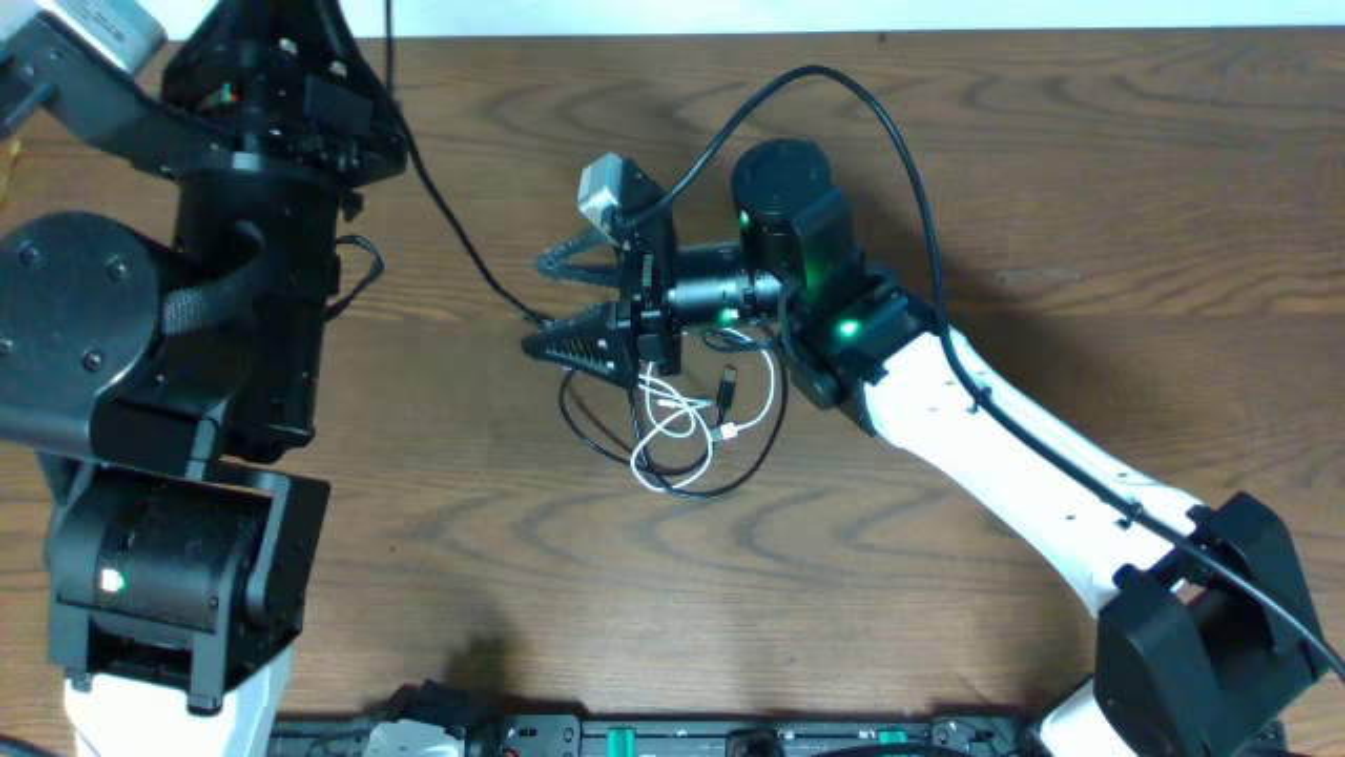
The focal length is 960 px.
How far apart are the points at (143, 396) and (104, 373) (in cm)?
1.8
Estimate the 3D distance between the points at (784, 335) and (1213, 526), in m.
0.25
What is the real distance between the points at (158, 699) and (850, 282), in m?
0.42
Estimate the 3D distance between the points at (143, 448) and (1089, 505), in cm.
39.8
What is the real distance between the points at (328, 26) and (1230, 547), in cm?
46.9
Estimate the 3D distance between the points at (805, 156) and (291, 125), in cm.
30.5
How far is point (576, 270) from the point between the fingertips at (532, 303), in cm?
4.6
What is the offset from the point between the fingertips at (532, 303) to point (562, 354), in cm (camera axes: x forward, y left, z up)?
-2.7, -2.3, -3.5
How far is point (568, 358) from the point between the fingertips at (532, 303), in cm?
5.4
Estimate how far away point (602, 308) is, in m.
0.60
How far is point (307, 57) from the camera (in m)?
0.41
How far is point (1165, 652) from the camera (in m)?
0.41
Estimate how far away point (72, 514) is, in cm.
33.5
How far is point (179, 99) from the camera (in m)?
0.37
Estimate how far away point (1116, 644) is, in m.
0.43
